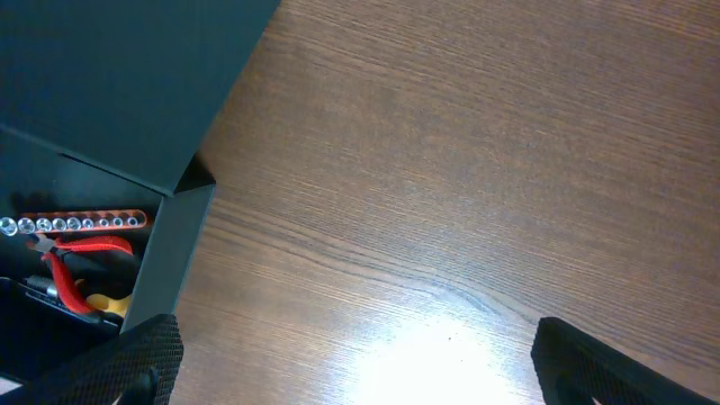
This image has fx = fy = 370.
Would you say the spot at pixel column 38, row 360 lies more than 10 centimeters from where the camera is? yes
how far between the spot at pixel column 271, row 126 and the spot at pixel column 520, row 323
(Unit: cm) 29.2 centimeters
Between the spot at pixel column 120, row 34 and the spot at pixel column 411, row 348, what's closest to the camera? the spot at pixel column 120, row 34
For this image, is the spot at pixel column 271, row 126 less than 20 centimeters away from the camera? no
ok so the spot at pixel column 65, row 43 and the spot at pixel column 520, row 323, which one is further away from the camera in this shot the spot at pixel column 520, row 323
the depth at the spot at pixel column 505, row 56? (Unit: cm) 30.4 centimeters
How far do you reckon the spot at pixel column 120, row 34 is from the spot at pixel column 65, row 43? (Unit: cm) 3.6 centimeters
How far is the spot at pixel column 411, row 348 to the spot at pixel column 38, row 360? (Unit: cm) 31.4 centimeters
